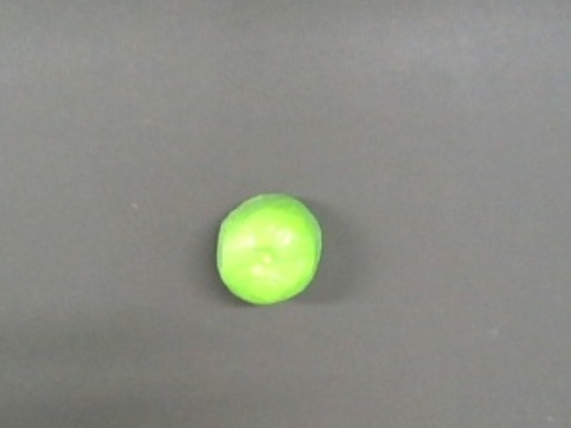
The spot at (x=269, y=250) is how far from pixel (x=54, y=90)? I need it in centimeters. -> 20.2
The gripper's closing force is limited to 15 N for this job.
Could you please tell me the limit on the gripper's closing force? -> The closing force is limited to 15 N.
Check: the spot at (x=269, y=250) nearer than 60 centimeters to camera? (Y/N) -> Y
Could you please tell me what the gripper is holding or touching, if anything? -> No gripper is visible in the photo, and nothing is seen being held or touched.
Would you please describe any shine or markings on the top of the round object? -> Its top has a few pale, shiny highlights.
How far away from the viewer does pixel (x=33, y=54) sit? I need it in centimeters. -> 54.0
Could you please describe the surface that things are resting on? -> It is a plain, dark grey surface.
